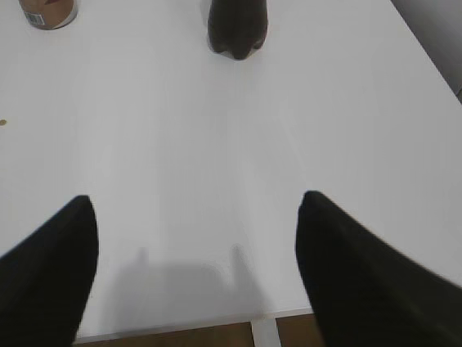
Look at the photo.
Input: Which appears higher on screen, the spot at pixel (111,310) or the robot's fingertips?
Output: the robot's fingertips
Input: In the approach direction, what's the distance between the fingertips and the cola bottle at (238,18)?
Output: approx. 28.6 cm
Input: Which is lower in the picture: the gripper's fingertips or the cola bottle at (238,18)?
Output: the gripper's fingertips
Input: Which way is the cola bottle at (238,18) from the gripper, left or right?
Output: right
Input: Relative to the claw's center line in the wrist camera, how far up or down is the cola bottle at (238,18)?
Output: up: 2.2 cm
